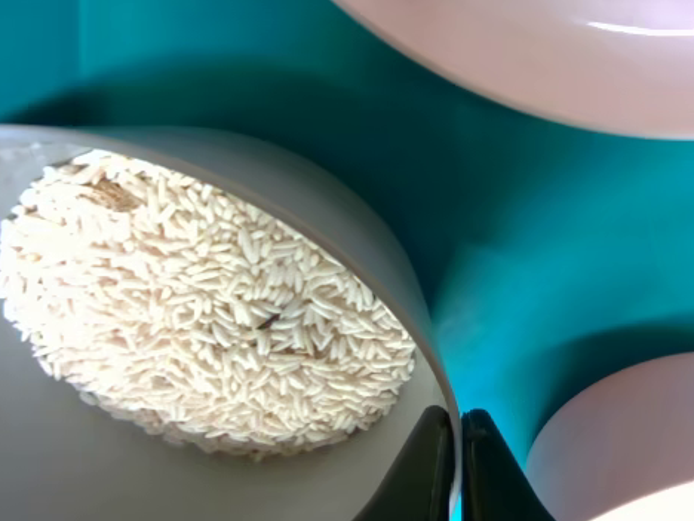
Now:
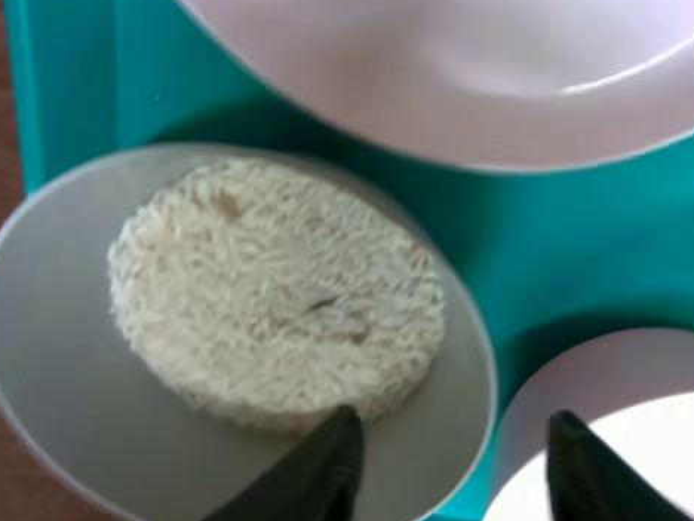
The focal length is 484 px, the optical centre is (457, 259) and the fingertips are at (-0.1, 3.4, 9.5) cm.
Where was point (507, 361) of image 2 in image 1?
[534, 383]
